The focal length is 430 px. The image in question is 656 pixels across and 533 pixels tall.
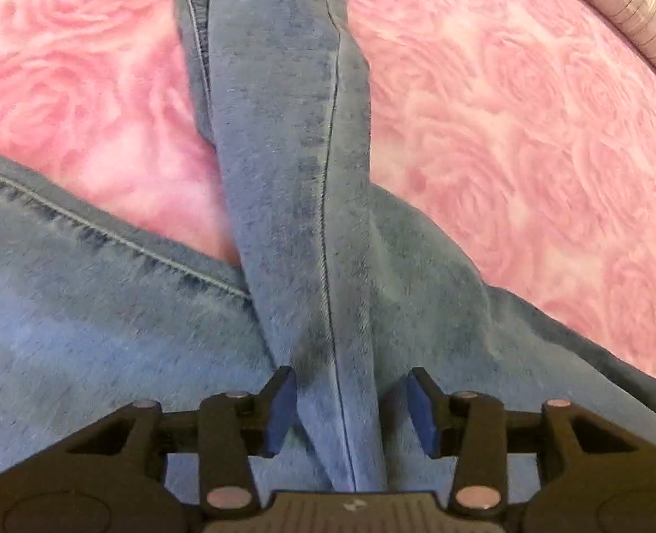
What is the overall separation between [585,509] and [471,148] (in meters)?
0.252

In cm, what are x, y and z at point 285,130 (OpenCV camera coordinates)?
(-2.0, -6.3, 18.8)

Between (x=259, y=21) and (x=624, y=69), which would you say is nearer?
(x=259, y=21)

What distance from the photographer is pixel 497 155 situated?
271 mm

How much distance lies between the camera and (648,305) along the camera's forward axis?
288 millimetres

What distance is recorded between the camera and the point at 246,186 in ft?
0.594

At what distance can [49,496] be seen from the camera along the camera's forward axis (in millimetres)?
52

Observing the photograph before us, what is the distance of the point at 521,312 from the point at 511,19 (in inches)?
11.91

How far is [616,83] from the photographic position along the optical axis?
1.245 ft

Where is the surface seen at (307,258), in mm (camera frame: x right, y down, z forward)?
(-8, -3, 167)

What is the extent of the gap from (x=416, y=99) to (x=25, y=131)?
0.798 ft

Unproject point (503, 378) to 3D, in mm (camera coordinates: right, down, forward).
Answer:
(89, 57, 196)

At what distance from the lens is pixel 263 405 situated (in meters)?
0.101

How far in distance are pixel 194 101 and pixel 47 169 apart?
0.088 m

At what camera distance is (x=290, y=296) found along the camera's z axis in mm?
166

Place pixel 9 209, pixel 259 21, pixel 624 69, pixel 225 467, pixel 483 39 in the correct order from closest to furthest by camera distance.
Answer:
pixel 225 467 < pixel 9 209 < pixel 259 21 < pixel 483 39 < pixel 624 69

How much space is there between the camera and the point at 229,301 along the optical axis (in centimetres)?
18.1

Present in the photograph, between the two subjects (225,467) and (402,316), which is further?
(402,316)

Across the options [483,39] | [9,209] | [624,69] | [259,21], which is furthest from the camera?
[624,69]

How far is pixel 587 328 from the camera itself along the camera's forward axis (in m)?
0.254

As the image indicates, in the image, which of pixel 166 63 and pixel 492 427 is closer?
pixel 492 427

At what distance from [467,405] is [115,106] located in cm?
22.3

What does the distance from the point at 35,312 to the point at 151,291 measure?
58 mm
